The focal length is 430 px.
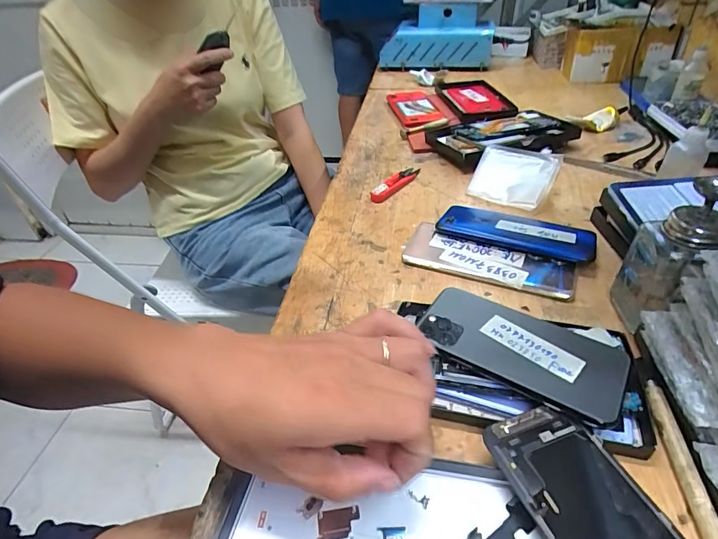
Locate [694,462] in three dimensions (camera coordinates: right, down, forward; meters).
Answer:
(0.199, 0.114, 0.253)

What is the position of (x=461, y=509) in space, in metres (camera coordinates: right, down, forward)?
(0.060, 0.140, 0.249)

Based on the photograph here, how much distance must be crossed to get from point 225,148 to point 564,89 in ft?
2.050

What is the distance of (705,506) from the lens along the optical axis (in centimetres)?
23.6

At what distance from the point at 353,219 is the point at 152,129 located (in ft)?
1.312

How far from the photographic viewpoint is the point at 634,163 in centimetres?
55.7

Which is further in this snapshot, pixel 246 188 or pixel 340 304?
pixel 246 188

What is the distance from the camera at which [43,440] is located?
1.033 m

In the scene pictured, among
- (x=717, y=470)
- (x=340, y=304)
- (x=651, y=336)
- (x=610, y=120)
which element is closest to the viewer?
(x=717, y=470)

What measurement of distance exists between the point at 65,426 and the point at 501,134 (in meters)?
1.170

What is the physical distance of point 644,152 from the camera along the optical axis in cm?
56.6

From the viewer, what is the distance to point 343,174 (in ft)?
1.903

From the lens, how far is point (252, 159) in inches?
30.10

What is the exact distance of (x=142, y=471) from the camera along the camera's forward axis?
994 millimetres

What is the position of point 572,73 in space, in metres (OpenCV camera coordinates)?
(0.392, -0.360, 0.783)

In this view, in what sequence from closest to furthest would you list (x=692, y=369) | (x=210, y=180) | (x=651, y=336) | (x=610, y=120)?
(x=692, y=369)
(x=651, y=336)
(x=610, y=120)
(x=210, y=180)

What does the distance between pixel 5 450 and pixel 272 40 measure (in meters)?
1.112

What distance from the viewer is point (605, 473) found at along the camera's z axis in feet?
1.062

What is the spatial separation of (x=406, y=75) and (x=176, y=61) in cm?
46.3

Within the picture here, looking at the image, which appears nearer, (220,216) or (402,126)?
(402,126)

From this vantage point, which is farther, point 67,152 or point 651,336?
point 67,152

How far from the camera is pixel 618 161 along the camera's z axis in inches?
21.86

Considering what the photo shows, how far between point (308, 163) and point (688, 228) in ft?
2.160
